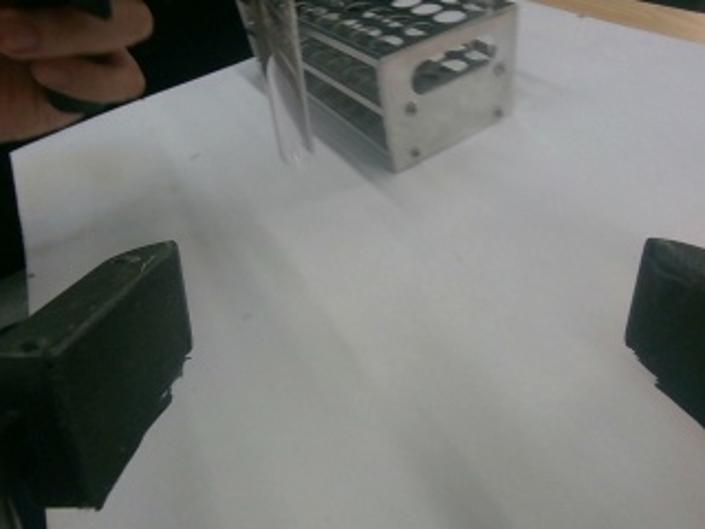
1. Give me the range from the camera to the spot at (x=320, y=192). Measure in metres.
0.310 metres
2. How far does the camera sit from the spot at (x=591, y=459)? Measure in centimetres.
16.5 centimetres
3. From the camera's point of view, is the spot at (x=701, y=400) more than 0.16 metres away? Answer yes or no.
no
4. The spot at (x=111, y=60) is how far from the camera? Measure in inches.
7.9 inches
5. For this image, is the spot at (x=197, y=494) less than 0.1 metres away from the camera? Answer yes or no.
no
